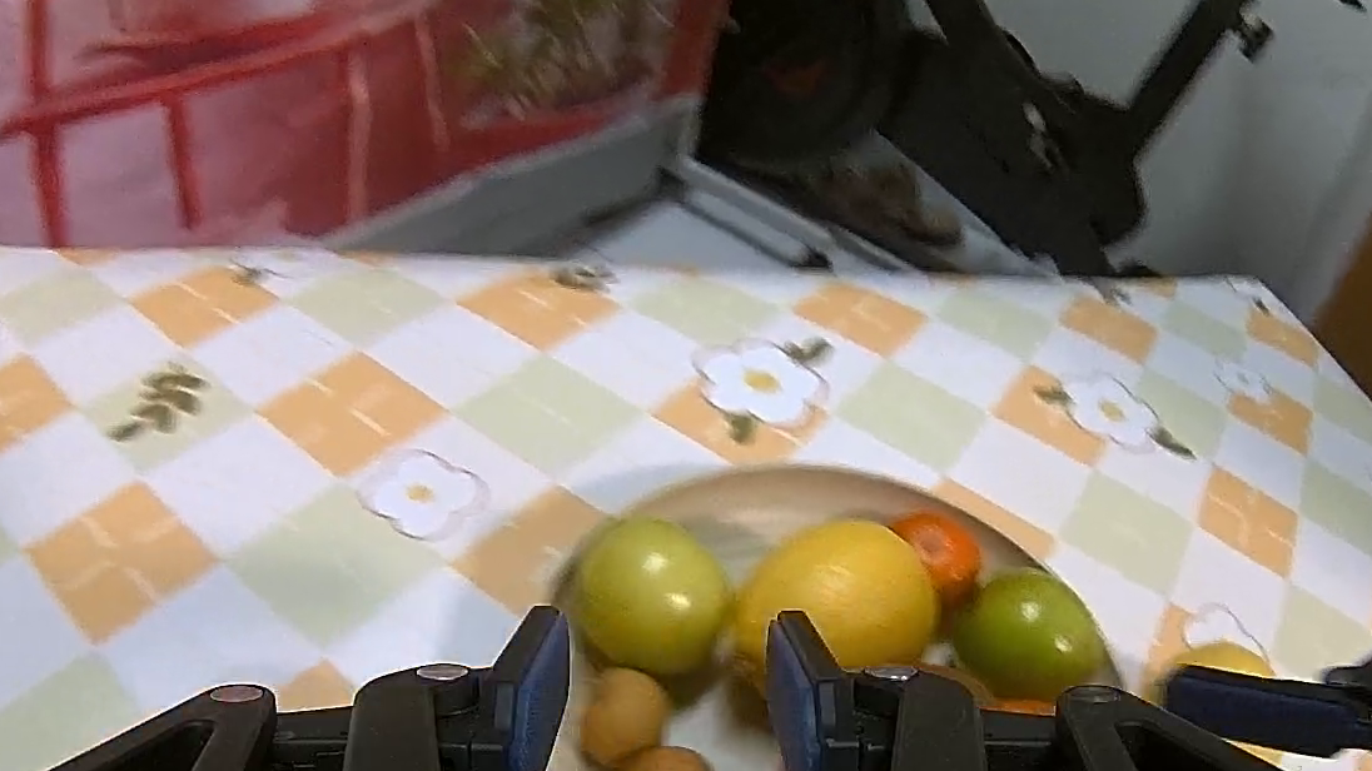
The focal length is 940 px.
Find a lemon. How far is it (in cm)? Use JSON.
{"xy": [858, 578], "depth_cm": 25.8}
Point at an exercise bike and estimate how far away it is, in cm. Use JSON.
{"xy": [823, 58], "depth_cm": 129.0}
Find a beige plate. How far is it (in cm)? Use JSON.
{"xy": [746, 511], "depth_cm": 32.5}
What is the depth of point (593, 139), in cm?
120.2
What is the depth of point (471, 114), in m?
1.007
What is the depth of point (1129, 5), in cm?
120.2
